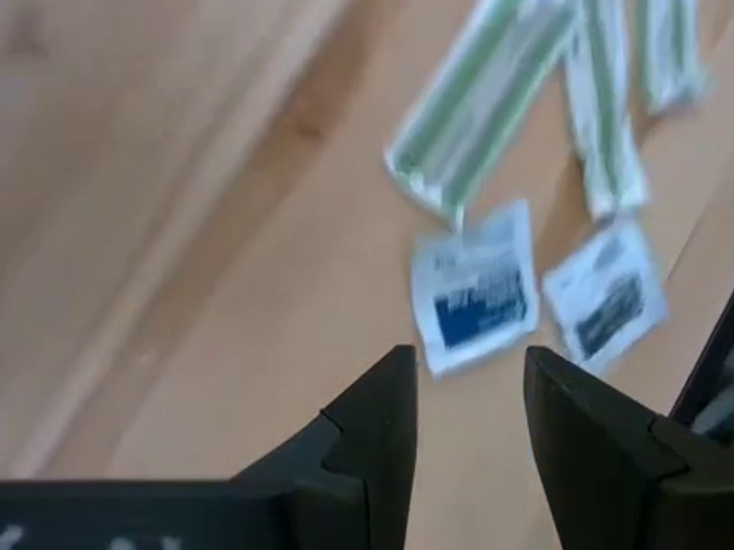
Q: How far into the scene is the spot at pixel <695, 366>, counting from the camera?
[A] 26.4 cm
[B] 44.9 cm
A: [A]
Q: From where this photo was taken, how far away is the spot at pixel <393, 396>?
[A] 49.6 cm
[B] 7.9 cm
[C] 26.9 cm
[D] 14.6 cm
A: [B]
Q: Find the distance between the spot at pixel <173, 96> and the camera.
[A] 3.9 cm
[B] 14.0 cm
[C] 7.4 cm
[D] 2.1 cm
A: [B]
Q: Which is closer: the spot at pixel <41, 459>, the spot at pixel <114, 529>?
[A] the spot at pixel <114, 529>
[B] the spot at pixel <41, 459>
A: [A]
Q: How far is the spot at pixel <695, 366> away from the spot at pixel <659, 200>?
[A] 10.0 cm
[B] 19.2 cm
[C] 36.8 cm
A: [A]
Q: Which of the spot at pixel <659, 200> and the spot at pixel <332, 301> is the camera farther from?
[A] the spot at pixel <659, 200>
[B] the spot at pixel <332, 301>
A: [A]
